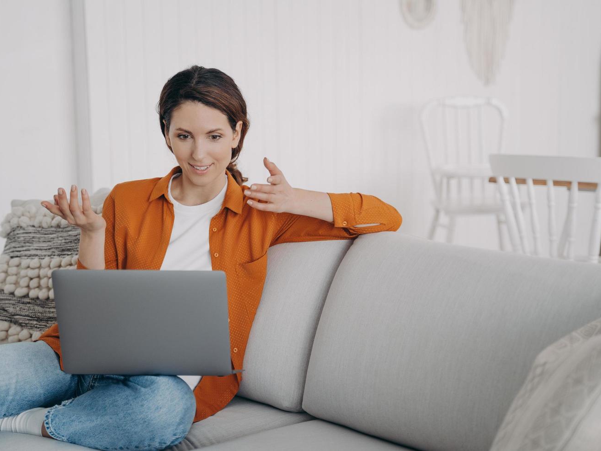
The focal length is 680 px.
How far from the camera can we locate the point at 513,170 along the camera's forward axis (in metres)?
2.40

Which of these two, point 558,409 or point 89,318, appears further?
point 89,318

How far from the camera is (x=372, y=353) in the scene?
1.32 metres

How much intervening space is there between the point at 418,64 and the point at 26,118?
2.29 meters

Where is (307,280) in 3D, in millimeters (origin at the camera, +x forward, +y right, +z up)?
(1537, 16, -126)

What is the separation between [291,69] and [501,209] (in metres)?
1.32

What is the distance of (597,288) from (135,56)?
2271 millimetres

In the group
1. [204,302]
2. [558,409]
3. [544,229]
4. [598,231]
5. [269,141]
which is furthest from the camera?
[544,229]

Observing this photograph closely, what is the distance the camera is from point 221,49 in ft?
10.5

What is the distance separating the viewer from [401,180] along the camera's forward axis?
409 cm

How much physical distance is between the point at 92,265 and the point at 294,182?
221 centimetres

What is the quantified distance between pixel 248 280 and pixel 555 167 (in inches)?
50.1

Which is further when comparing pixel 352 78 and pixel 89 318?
pixel 352 78

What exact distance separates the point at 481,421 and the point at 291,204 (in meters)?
0.59

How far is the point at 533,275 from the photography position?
123 centimetres

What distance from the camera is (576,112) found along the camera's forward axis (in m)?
4.83

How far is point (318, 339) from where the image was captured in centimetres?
143

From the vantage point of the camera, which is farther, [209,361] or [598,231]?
[598,231]

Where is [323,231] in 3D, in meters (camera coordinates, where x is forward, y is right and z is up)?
(1.58, 0.05, -0.01)

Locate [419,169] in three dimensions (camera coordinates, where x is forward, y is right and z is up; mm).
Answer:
(4169, 728, 346)

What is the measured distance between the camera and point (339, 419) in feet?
4.49

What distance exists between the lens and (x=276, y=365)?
4.83 ft

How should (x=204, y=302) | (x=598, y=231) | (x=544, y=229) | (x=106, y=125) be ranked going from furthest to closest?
1. (x=544, y=229)
2. (x=106, y=125)
3. (x=598, y=231)
4. (x=204, y=302)
